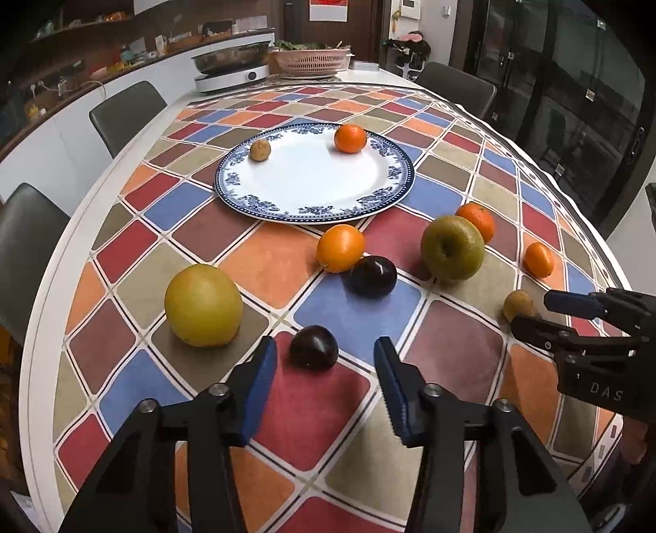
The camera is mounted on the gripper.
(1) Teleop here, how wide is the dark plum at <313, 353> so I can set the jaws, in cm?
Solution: 2.8 cm.
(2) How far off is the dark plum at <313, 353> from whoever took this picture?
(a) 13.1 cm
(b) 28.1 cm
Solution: (a) 13.1 cm
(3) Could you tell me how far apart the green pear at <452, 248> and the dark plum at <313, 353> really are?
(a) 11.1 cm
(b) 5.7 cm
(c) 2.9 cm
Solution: (a) 11.1 cm
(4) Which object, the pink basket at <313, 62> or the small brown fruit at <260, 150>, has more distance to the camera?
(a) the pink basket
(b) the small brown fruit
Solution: (a) the pink basket
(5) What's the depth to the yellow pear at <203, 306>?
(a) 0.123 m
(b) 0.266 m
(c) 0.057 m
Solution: (a) 0.123 m
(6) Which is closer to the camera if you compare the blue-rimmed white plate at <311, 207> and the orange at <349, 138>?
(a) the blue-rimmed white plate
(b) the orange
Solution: (a) the blue-rimmed white plate
